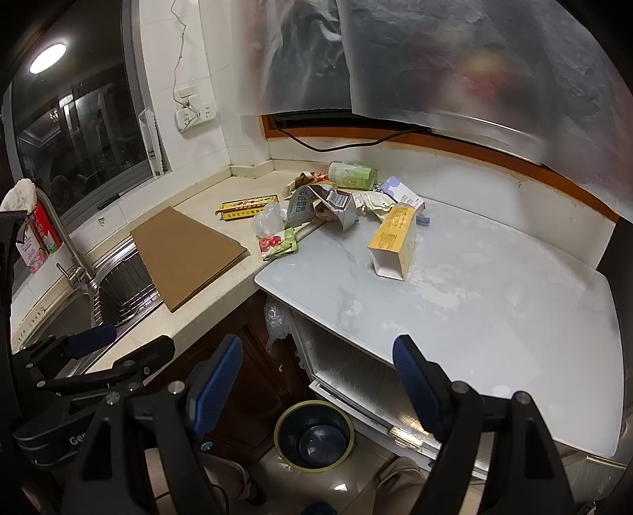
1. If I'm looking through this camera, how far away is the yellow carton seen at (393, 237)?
The yellow carton seen at (393, 237) has a depth from the camera of 0.304 meters.
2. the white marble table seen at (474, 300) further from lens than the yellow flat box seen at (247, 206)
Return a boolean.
false
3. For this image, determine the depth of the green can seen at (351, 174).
The distance between the lens and the green can seen at (351, 174) is 0.512 meters.
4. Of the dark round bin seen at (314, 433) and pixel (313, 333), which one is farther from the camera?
Of pixel (313, 333) and the dark round bin seen at (314, 433), the one sitting further away is the dark round bin seen at (314, 433).
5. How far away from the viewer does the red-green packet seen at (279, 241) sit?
As far as I can tell, the red-green packet seen at (279, 241) is 0.373 meters from the camera.
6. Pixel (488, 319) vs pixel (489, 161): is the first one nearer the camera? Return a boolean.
true
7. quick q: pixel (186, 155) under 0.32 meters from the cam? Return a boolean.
false
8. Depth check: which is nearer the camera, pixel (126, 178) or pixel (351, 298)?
Looking at pixel (126, 178) and pixel (351, 298), the camera sits closer to pixel (351, 298).
